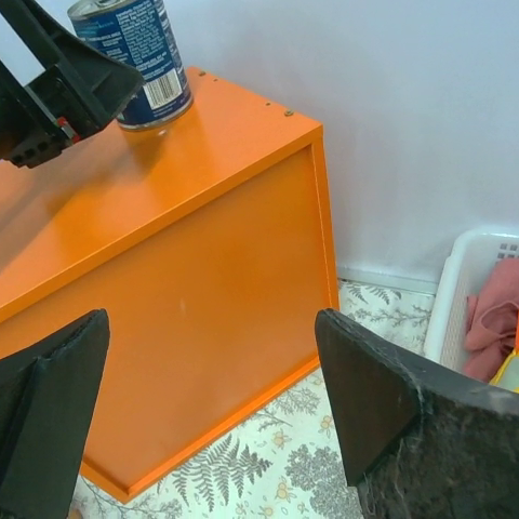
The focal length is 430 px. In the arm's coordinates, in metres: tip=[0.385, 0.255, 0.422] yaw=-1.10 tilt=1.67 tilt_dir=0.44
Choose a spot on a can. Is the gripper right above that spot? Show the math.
Can: pixel (130, 31)
Going straight down, the gripper lands at: (253, 408)
Offset right in the image ≈ -0.065 m
Offset up in the image ≈ 0.297 m
Image right, in the arm's axes = (cos(yaw), sin(yaw)) = (cos(-1.10), sin(-1.10)) = (0.454, -0.891)
Image up, in the arm's axes = (-sin(yaw), cos(yaw)) = (0.891, 0.454)
Move = offset right · image right + offset up · image up = -0.065 · (0.454, -0.891) + 0.297 · (0.891, 0.454) = (0.235, 0.193) m
Goal = tip + move = (0.385, 0.255) + (0.235, 0.193) = (0.620, 0.448) m
Length of the move = √(0.235² + 0.193²) = 0.304 m
Lined up (within 0.02 m)? 0.304 ≥ 0.02, so no
